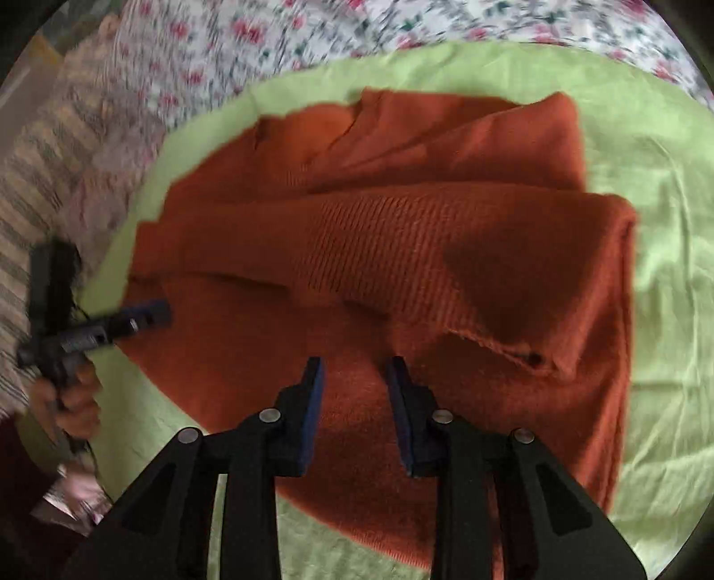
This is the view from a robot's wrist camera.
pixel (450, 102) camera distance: 15.2cm
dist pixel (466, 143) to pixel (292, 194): 13.9cm
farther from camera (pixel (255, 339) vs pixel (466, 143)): Pixel (255, 339)
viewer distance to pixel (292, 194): 21.0cm
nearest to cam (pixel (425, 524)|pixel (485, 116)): Pixel (425, 524)
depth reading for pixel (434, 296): 11.2cm
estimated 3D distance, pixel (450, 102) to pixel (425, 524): 24.7cm
